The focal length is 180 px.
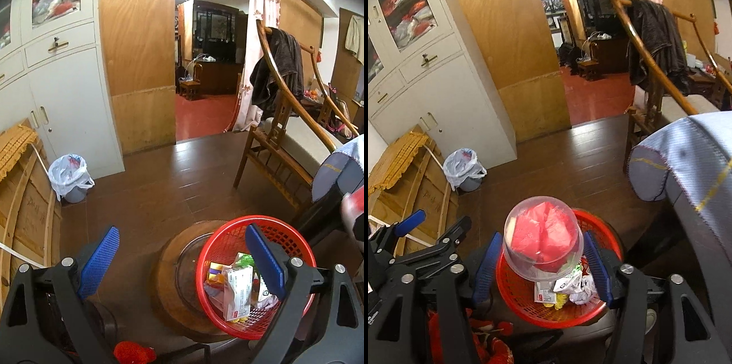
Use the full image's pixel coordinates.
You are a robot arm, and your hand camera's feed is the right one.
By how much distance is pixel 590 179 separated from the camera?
3.570 ft

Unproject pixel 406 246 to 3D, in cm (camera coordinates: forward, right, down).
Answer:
(54.7, -62.1, 27.5)

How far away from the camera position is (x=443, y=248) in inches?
4.80

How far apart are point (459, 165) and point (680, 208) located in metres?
1.252

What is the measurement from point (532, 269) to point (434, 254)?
0.085 metres

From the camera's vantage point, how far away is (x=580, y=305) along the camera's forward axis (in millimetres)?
276

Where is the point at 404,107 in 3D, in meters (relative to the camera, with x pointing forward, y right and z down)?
(0.740, -0.868, -0.462)

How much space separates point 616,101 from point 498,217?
1.845 meters

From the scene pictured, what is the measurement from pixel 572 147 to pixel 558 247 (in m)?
1.265

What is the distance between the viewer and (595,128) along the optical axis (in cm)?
144.0

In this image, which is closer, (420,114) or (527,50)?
(420,114)

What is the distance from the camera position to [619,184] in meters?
1.021

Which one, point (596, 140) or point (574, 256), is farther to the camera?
point (596, 140)

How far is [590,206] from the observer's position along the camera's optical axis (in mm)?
967

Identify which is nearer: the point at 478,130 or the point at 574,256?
the point at 574,256

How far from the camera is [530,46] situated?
102.6 cm

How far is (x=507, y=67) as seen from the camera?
1109mm
